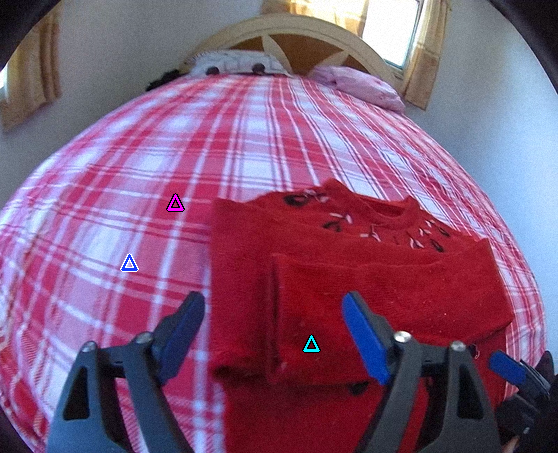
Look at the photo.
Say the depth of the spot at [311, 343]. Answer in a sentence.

The image puts the spot at [311, 343] at a depth of 12.6 cm.

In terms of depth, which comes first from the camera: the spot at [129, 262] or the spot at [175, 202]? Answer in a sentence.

Between the spot at [129, 262] and the spot at [175, 202], the one closer to the camera is the spot at [129, 262].

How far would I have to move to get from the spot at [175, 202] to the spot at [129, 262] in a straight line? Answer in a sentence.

The real-world distance between the spot at [175, 202] and the spot at [129, 262] is approximately 9.0 cm.

